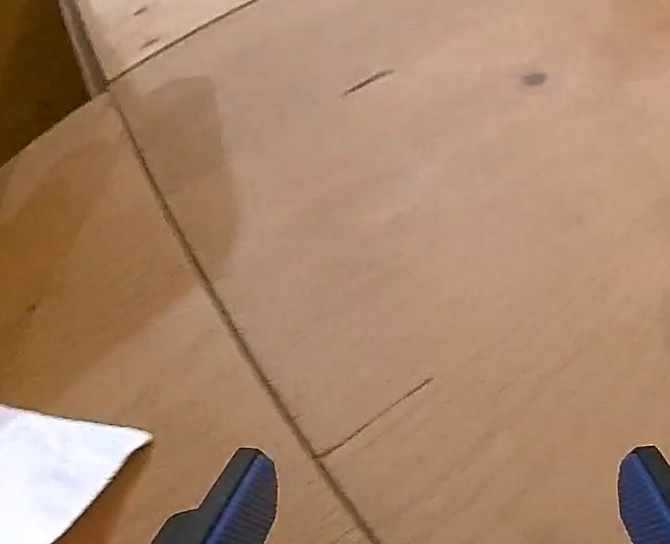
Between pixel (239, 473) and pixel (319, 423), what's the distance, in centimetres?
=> 6.6
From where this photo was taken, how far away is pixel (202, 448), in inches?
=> 6.8
